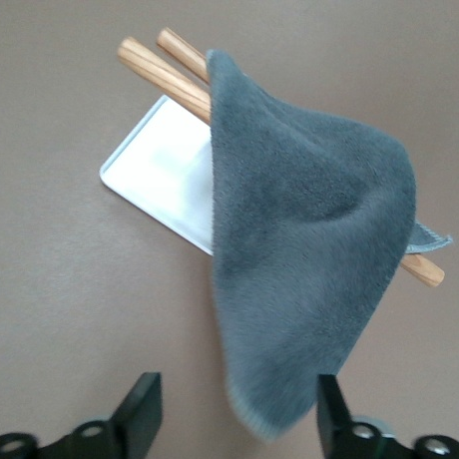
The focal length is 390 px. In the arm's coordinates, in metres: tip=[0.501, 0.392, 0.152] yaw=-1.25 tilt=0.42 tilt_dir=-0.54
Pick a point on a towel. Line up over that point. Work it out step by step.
Towel: pixel (310, 258)
Going straight down, the gripper lands at: (189, 356)
Error right in the image ≈ 0.045 m
Error up in the image ≈ 0.061 m
Image right, in the arm's axes = (cos(yaw), sin(yaw)) = (cos(-1.25), sin(-1.25)) = (0.315, -0.949)
Image up, in the arm's axes = (-sin(yaw), cos(yaw)) = (0.949, 0.315)
Move = error right * image right + error up * image up = 0.045 * (0.315, -0.949) + 0.061 * (0.949, 0.315) = (0.072, -0.023) m
Target = tip + move = (0.501, 0.392) + (0.072, -0.023) = (0.573, 0.369) m
Length of the move = sqrt(0.072^2 + (-0.023)^2) = 0.076 m
Already lined up (within 0.02 m)? 0.076 >= 0.02, so no
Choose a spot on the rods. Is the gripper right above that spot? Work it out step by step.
Rods: pixel (156, 69)
Going straight down, the gripper lands at: (189, 356)
Error right in the image ≈ -0.037 m
Error up in the image ≈ 0.163 m
Image right, in the arm's axes = (cos(yaw), sin(yaw)) = (cos(-1.25), sin(-1.25)) = (0.315, -0.949)
Image up, in the arm's axes = (-sin(yaw), cos(yaw)) = (0.949, 0.315)
Move = error right * image right + error up * image up = -0.037 * (0.315, -0.949) + 0.163 * (0.949, 0.315) = (0.143, 0.086) m
Target = tip + move = (0.501, 0.392) + (0.143, 0.086) = (0.644, 0.478) m
Length of the move = sqrt(0.143^2 + 0.086^2) = 0.167 m
Lined up (within 0.02 m)? 0.167 >= 0.02, so no
